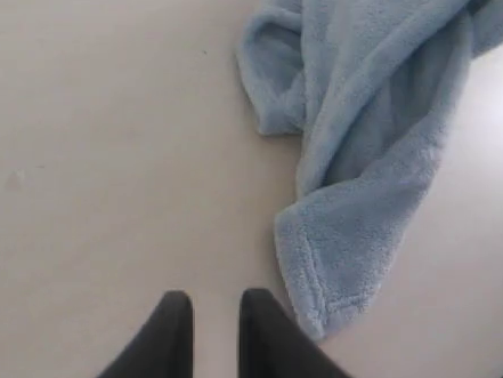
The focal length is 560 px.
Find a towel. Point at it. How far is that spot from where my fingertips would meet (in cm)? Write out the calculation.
Where the fingertips would meet: at (223, 357), depth ~ 12.0 cm
Towel: at (356, 56), depth ~ 41.4 cm
Ahead = object depth - fingertip depth = 41.4 - 12.0 = 29.4 cm
Right of the fingertips ~ 10.2 cm
Down from the fingertips ~ -14.3 cm
Straight-line distance = sqrt(ahead**2 + right**2 + down**2) = sqrt(29.4**2 + 10.2**2 + (-14.3)**2) = 34.2 cm
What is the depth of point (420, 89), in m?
0.43
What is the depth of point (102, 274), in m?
0.36
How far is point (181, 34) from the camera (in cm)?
46.1
